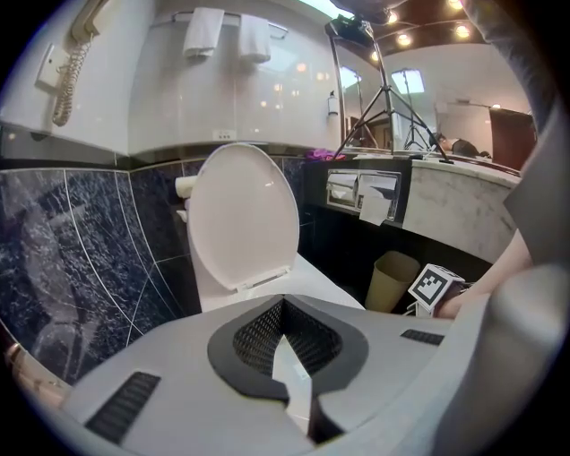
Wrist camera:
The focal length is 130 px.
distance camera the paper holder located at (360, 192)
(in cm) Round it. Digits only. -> 48
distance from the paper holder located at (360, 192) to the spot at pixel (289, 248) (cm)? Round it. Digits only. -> 35
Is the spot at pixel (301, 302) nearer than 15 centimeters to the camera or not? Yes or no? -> Yes
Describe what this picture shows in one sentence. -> A wide-angle view from a gripper shows a bathroom with a white toilet whose lid is up, dark blue wall tiles, a waste bin, a marble counter with a tripod on it, and someone's arm at the right next to a cube with a black-and-white marker.
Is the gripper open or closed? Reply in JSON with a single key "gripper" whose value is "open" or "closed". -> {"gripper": "open"}
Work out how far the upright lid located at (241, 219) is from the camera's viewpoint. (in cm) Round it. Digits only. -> 40
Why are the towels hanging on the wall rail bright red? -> The towels on the rail are white, not red.
